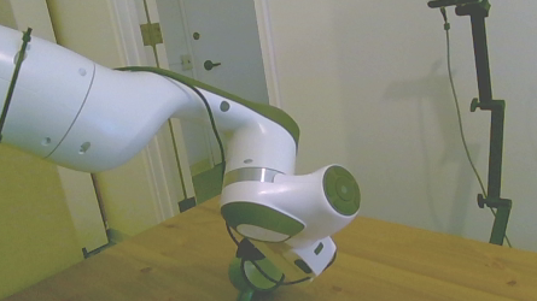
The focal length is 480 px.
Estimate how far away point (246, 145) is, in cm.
62.5
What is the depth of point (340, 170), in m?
0.624
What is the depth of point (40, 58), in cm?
42.2
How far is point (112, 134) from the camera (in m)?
0.457
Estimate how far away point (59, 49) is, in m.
0.444
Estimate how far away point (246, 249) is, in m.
0.831
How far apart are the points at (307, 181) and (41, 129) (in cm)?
30.2
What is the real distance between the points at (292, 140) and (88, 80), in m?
0.285
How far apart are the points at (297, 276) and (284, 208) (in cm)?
22.4
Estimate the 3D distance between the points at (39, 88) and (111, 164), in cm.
10.0
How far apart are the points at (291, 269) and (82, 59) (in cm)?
46.5
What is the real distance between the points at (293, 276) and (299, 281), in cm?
1.2
